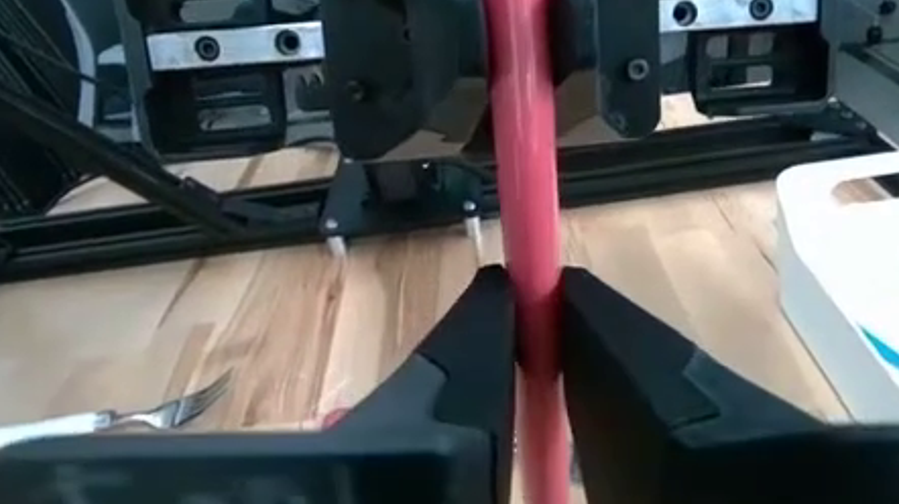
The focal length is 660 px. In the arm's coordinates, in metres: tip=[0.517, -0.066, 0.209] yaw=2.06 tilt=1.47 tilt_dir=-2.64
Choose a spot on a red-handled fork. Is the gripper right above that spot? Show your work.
Red-handled fork: pixel (515, 118)
Where the gripper would land: (544, 291)
Error right in the picture ≈ -0.003 m
Error up in the picture ≈ 0.001 m
Picture right, in the arm's axes = (cos(yaw), sin(yaw)) = (cos(2.06), sin(2.06)) = (-0.470, 0.883)
Picture up, in the arm's axes = (-sin(yaw), cos(yaw)) = (-0.883, -0.470)
Move = error right · picture right + error up · picture up = -0.003 · (-0.470, 0.883) + 0.001 · (-0.883, -0.470) = (0.001, -0.003) m
Goal = tip + move = (0.517, -0.066) + (0.001, -0.003) = (0.518, -0.069) m
Distance to move = √(0.001² + (-0.003)²) = 0.003 m
Lined up (within 0.02 m)? 0.003 < 0.02, so yes
